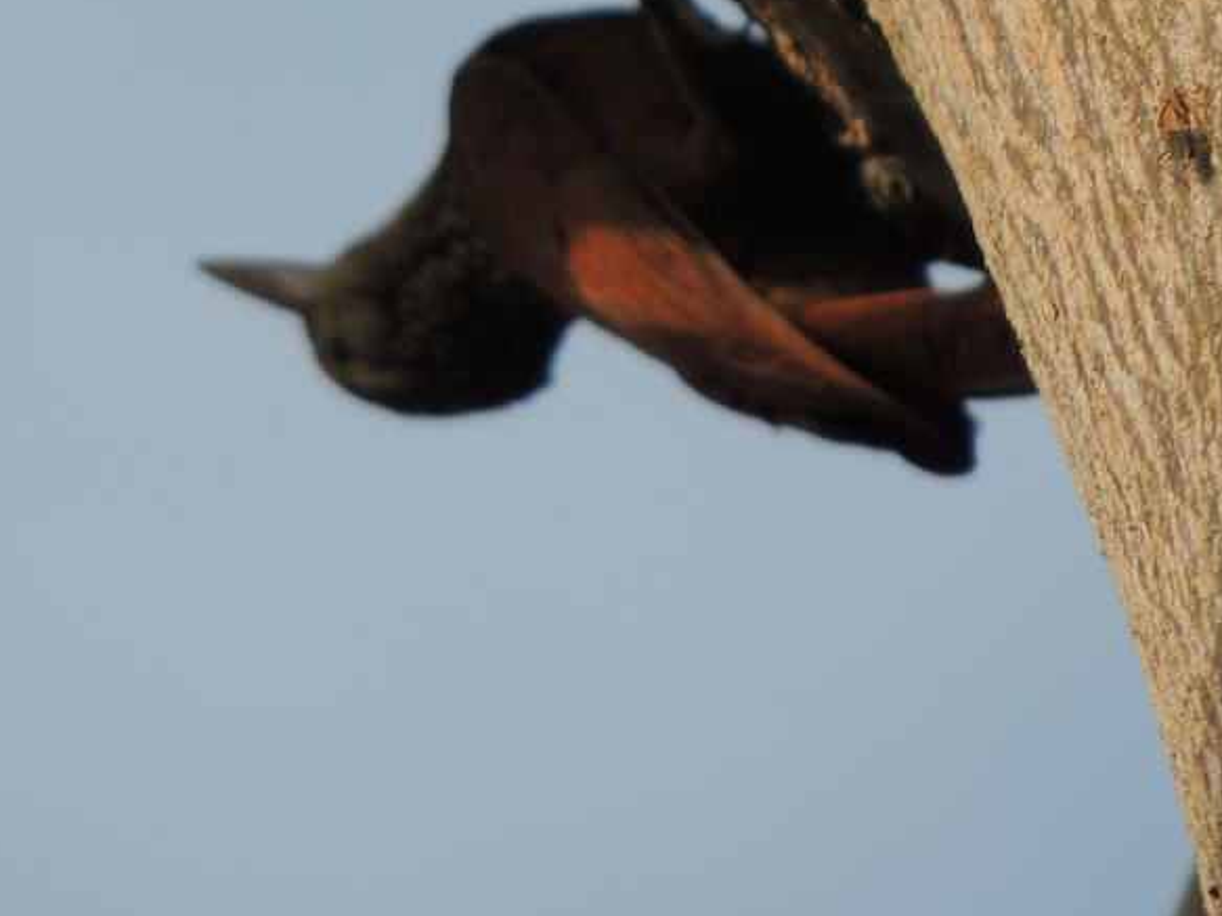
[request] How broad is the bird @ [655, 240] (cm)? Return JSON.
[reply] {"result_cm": 5.8}
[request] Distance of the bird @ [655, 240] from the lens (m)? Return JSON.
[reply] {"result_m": 0.712}
